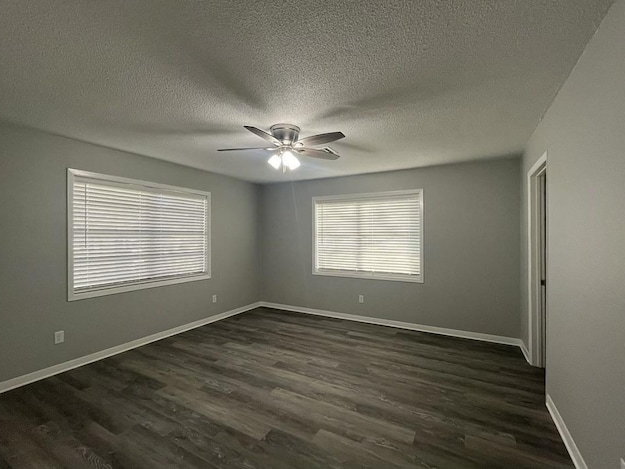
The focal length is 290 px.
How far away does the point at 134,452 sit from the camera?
6.33 feet

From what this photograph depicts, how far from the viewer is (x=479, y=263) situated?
404cm

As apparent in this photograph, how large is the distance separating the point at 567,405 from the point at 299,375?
217cm

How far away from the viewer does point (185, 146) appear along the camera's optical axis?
337 centimetres

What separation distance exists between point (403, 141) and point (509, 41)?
5.35 feet

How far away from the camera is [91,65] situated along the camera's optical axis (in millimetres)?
1761

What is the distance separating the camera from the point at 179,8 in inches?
51.7

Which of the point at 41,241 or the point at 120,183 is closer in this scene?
the point at 41,241

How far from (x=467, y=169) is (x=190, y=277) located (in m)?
4.45

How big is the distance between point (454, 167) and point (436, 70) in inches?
107

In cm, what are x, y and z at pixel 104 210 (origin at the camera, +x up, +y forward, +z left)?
(29, 351, 252)

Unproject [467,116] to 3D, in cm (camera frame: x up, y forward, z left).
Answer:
(102, 250, -134)

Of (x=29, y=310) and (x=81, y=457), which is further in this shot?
(x=29, y=310)

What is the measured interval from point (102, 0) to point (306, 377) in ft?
10.3

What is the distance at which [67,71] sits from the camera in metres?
1.82

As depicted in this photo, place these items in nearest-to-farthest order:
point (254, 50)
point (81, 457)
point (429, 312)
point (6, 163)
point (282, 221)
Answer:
point (254, 50) → point (81, 457) → point (6, 163) → point (429, 312) → point (282, 221)

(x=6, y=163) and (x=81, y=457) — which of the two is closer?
(x=81, y=457)

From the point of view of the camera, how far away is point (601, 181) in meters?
1.47

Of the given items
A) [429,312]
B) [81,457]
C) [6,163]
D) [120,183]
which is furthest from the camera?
[429,312]

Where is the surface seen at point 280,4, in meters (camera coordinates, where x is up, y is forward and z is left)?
(1.02, 1.28, 0.14)

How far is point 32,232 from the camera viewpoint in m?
2.89

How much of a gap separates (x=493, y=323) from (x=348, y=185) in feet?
9.75

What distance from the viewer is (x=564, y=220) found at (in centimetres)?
199
